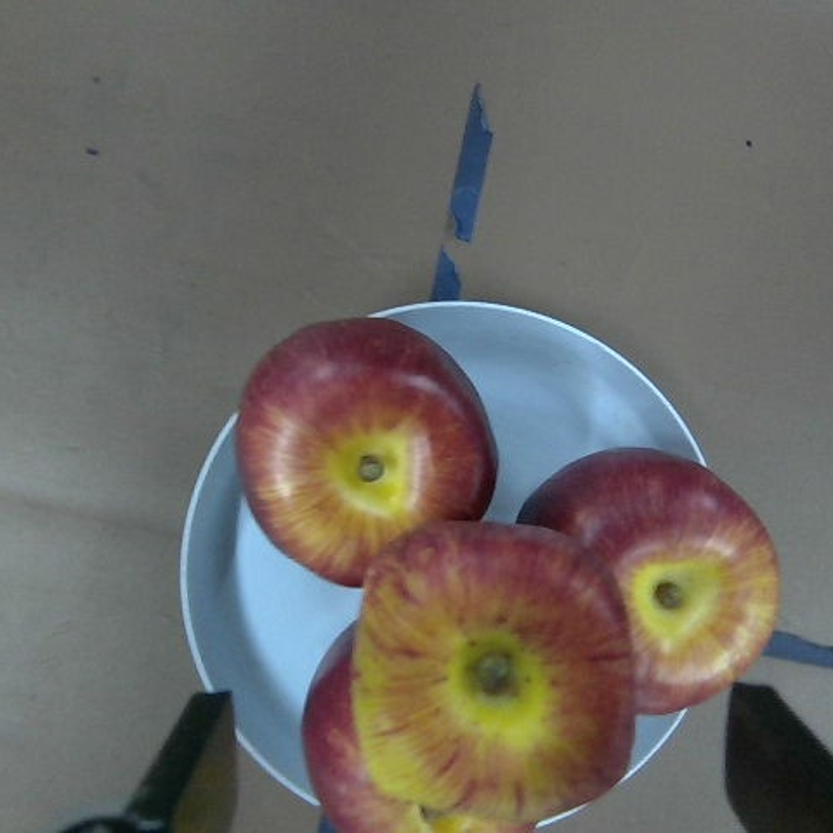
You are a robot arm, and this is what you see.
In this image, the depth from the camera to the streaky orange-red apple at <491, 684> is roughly six inches.
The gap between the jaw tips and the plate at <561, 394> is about six inches.
